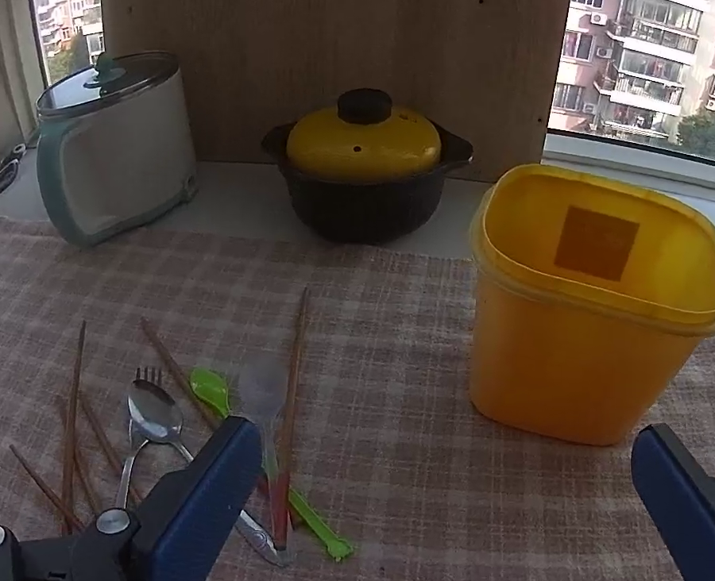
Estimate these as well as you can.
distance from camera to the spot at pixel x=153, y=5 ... 472 mm.
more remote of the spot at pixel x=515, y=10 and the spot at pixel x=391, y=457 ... The spot at pixel x=515, y=10.
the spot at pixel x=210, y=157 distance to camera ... 591 mm.
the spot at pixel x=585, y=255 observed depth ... 306 mm.
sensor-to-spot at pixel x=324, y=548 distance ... 255 mm.
